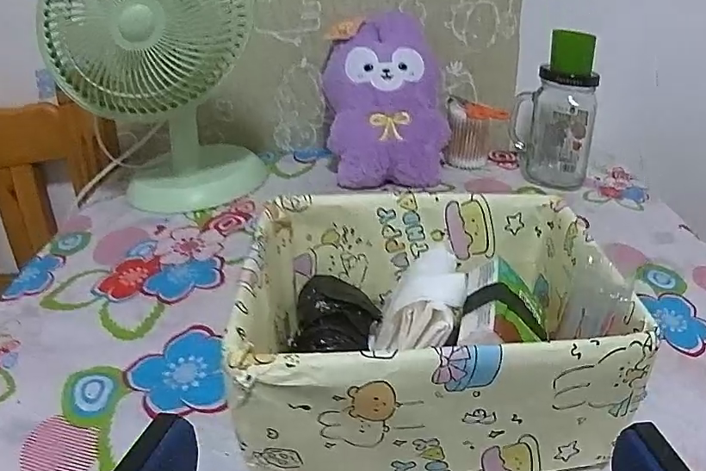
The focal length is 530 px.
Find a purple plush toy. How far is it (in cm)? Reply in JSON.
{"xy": [388, 129], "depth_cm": 56.3}
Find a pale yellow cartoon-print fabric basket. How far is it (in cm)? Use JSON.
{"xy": [461, 413], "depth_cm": 22.5}
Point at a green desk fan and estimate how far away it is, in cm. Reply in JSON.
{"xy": [145, 5], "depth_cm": 37.9}
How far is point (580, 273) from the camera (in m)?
0.297
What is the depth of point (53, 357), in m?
0.327
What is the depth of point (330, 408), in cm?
21.3
